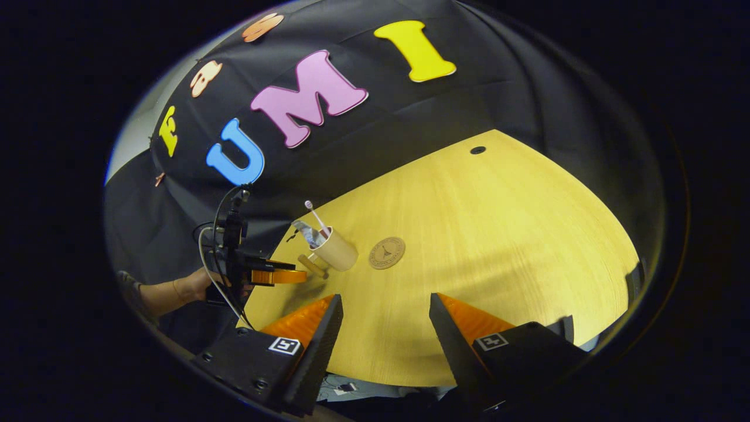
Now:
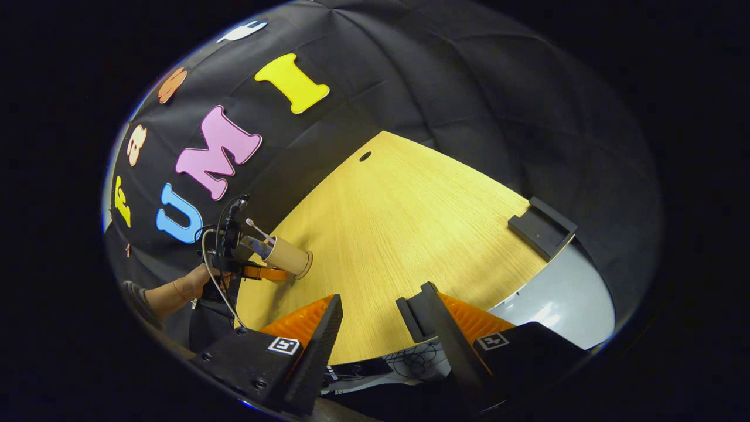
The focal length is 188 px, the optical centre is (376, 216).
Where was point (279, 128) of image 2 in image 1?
[389, 90]
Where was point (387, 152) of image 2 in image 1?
[503, 152]
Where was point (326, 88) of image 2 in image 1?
[452, 66]
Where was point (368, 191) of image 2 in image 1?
[490, 190]
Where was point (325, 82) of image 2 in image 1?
[452, 61]
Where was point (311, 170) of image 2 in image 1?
[410, 145]
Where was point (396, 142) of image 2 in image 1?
[515, 145]
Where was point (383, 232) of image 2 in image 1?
[514, 246]
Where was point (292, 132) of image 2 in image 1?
[403, 99]
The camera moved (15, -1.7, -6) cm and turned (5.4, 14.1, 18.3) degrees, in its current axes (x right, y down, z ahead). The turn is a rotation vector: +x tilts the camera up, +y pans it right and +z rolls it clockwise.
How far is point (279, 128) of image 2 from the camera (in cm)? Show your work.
Match in image 1: (389, 90)
Lens distortion: too large to triangulate
Depth by eye ≈ 56.7 cm
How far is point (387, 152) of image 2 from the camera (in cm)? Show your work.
Match in image 1: (503, 152)
Lens distortion: too large to triangulate
Depth by eye ≈ 55.3 cm
